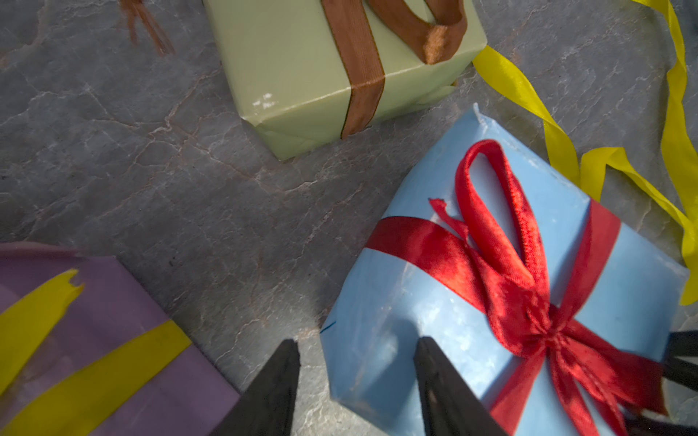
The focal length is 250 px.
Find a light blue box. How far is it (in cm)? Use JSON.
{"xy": [393, 305], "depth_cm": 8.9}
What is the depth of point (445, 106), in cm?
19.4
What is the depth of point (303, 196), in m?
0.172
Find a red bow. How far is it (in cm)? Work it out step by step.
Position in the image: (505, 285)
Opposite edges: (455, 183), (618, 402)
Size in the image = sqrt((618 - 455)^2 + (402 - 183)^2) = 273 px
True size ≈ 10.1 cm
Distance from the camera = focal length * true size / size in the image = 250 * 10.1 / 273 = 9.2 cm
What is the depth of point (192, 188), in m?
0.163
